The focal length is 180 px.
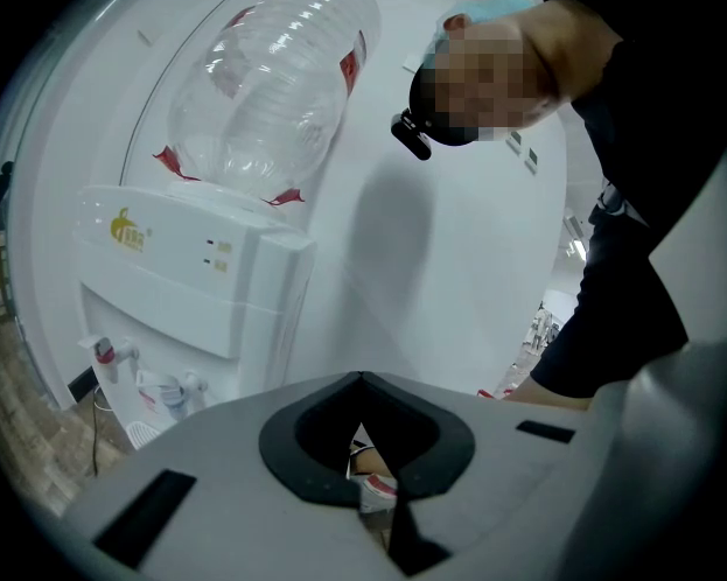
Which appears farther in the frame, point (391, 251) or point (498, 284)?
point (498, 284)

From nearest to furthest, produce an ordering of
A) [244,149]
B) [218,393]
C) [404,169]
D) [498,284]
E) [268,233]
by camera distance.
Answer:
[268,233]
[218,393]
[244,149]
[404,169]
[498,284]

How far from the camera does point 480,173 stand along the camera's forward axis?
409 millimetres

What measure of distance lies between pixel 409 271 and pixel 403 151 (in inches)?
11.96

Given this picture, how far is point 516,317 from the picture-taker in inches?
23.55

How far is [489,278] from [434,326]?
0.247 m

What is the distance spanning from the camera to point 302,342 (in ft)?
1.410

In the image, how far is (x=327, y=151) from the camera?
1.071ft

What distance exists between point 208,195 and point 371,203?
32.1cm

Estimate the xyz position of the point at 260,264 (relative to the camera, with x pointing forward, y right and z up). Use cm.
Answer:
(10.2, -6.6, 1.7)

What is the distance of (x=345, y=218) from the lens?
0.377 m

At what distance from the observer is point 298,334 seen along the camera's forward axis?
0.422 metres

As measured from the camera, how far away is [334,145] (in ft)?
1.068

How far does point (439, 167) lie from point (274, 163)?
1.293 ft

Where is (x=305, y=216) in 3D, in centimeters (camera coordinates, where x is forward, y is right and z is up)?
(35.6, -12.7, 16.2)

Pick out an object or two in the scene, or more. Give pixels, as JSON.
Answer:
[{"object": "clear bottle", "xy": [279, 97]}, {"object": "shoe", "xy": [377, 482]}]

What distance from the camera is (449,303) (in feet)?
1.624

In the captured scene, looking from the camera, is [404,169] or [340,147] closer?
[340,147]
